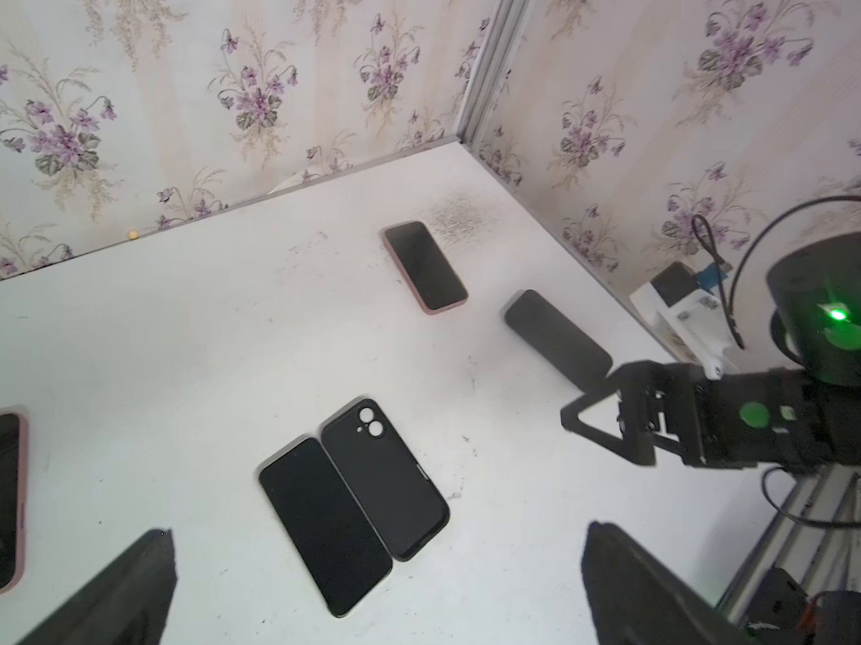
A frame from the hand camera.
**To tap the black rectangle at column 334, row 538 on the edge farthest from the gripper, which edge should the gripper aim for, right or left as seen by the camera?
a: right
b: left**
b

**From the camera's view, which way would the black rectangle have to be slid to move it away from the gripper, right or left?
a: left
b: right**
a

